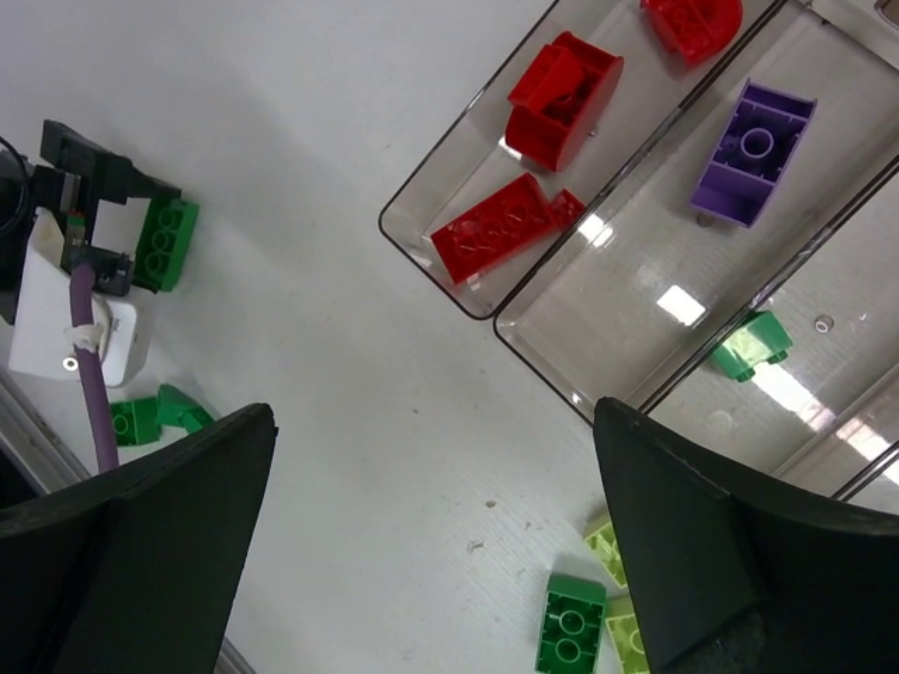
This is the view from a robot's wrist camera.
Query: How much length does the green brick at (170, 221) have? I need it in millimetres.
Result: Probably 62 mm.
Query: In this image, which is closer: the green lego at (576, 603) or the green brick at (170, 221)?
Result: the green lego
